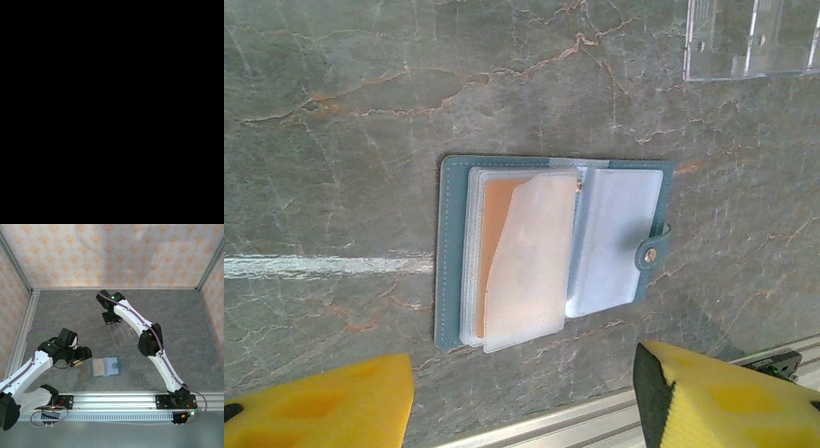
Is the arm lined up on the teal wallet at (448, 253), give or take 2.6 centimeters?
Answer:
nope
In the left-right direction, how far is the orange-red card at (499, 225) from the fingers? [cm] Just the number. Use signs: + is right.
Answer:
-1.2
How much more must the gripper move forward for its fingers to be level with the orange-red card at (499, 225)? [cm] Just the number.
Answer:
9.2
